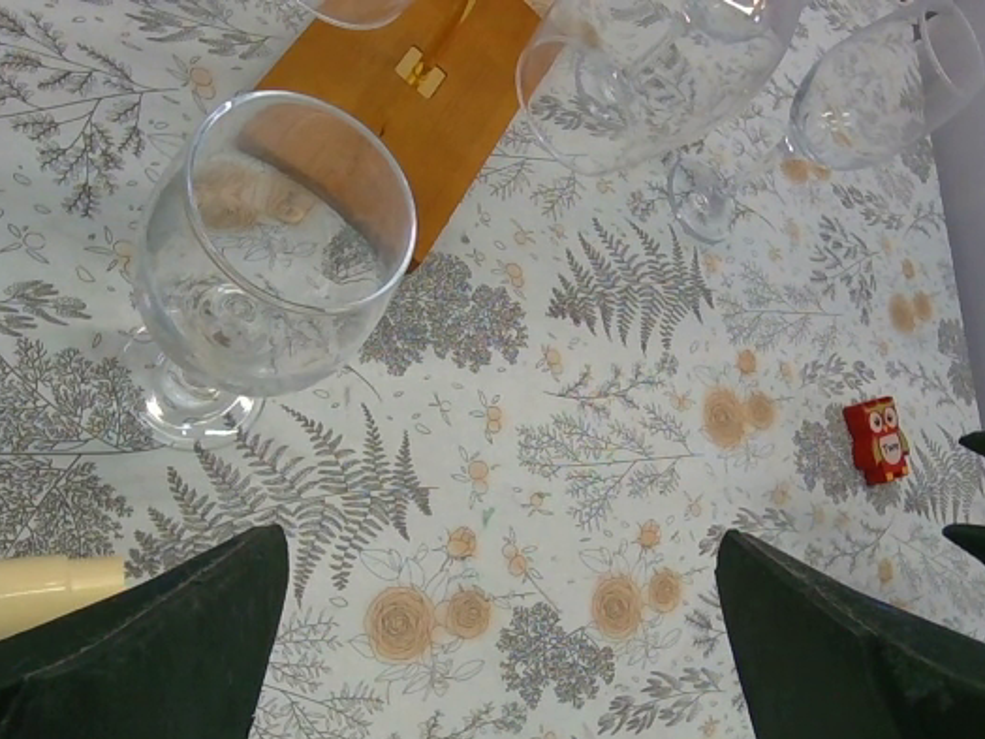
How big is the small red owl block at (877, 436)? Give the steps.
True span ≈ 6.7 cm
Endpoints: (868, 401), (888, 479)
Span in pixels = √((888 - 868)² + (479 - 401)²) = 81 px
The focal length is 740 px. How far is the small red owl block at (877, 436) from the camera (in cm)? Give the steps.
Depth = focal length × true span / span in pixels = 740 × 6.7 / 81 = 61.2 cm
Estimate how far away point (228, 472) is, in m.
0.361
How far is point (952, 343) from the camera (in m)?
0.734
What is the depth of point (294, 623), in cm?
36.5
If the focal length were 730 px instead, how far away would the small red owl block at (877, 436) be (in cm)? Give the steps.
Depth = focal length × true span / span in pixels = 730 × 6.7 / 81 = 60.4 cm
